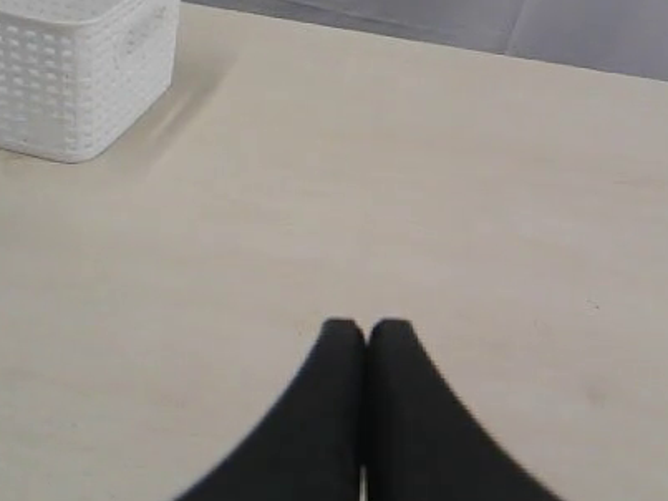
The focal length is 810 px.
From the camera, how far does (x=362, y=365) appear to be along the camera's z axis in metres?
0.10

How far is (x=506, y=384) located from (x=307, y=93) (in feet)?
0.91

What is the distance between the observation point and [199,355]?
367mm

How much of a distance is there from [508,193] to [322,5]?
60.3cm

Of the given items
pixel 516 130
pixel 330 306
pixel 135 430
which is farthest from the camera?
pixel 516 130

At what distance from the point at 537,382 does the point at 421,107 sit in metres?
0.26

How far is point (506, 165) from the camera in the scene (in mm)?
529

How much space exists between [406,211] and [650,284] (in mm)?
138

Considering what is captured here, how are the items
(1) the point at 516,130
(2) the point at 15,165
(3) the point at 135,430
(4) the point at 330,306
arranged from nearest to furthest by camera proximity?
(3) the point at 135,430
(4) the point at 330,306
(2) the point at 15,165
(1) the point at 516,130

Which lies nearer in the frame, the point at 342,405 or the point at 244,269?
the point at 342,405

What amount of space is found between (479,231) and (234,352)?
16.8 cm

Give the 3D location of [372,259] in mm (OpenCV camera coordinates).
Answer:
(20, 5, 434)

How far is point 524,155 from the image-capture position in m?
0.54

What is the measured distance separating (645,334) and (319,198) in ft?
0.62

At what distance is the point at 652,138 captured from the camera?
582 mm

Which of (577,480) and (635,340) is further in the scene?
(635,340)

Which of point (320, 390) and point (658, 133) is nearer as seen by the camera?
point (320, 390)

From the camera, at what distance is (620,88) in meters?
0.64

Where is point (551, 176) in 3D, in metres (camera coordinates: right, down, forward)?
(0.140, -0.048, 0.524)

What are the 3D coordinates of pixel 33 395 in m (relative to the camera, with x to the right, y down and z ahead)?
(-0.121, 0.058, 0.341)

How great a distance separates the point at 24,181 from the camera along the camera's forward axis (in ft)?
1.49

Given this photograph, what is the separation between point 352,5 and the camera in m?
1.01

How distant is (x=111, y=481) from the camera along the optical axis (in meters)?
0.31
